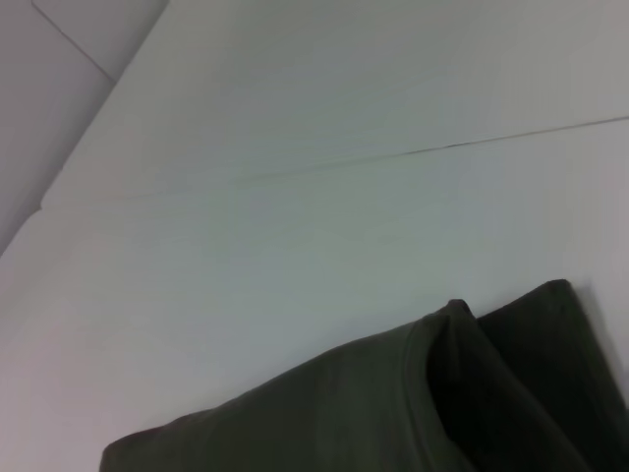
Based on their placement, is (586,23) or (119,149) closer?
(586,23)

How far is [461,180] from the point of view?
1.186ft

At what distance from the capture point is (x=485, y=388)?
26.4cm

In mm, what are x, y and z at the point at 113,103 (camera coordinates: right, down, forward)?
(-287, -188, 833)

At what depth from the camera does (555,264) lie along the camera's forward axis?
0.960ft

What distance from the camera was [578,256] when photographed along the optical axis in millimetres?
288

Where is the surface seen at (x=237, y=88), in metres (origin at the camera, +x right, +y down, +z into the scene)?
(-0.087, -0.159, 0.626)

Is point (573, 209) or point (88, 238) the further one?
point (88, 238)

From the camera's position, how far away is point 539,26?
403 mm

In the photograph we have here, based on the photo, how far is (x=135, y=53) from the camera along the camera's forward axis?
3.020ft

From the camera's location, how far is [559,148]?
1.090ft

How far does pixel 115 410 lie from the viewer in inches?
16.96

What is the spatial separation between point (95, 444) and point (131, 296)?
0.431ft

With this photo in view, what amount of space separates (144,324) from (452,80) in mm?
298

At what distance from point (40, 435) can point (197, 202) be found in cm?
22.6

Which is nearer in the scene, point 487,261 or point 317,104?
point 487,261

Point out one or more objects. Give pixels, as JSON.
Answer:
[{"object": "shirt", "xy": [393, 414]}]

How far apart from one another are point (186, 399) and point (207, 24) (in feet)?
1.850
